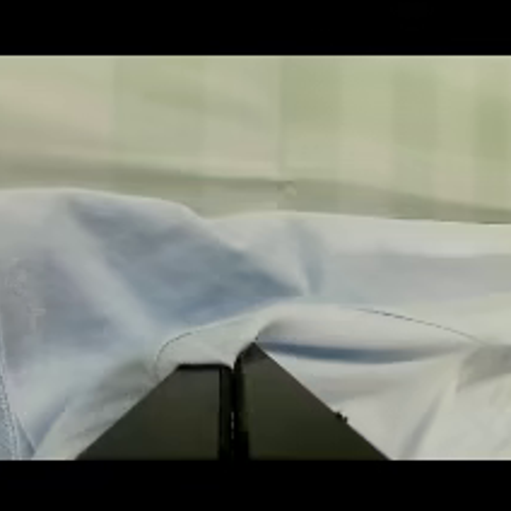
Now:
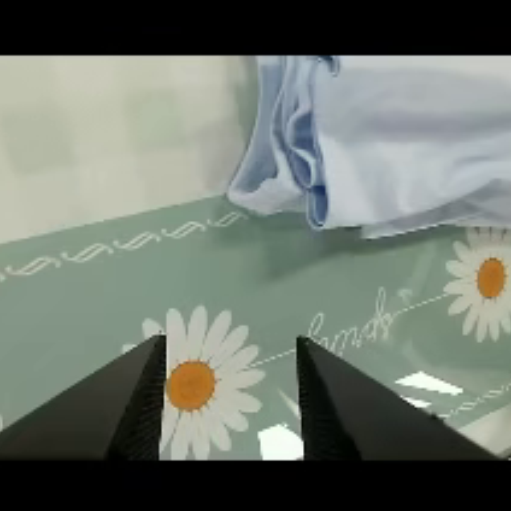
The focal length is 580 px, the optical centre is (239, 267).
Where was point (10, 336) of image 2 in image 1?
out of view
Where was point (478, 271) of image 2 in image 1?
out of view
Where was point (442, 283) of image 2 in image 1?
out of view
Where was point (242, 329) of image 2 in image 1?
out of view
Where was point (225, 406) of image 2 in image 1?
out of view
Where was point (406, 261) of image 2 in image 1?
out of view
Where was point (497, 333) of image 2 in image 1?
out of view
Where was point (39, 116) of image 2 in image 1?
out of view
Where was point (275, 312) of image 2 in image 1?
out of view
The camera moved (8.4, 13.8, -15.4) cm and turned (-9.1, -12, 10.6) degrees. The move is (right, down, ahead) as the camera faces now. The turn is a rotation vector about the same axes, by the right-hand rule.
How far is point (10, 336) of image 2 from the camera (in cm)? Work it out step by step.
Same point in image 1: out of view, so can't triangulate
Depth ≈ 36.0 cm
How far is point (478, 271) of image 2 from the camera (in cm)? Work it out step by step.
Same point in image 1: out of view, so can't triangulate
Depth ≈ 53.8 cm
